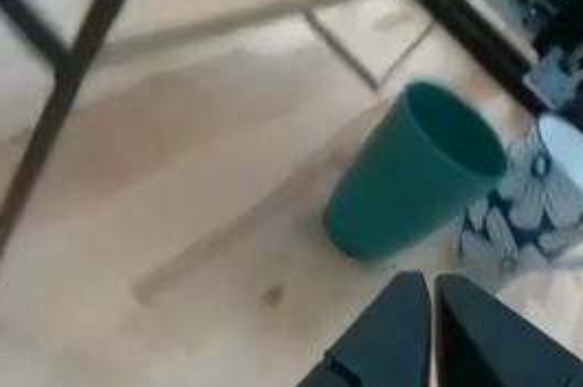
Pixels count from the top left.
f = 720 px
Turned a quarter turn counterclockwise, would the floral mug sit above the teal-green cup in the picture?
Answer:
Yes
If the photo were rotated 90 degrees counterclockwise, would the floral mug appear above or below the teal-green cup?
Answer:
Above
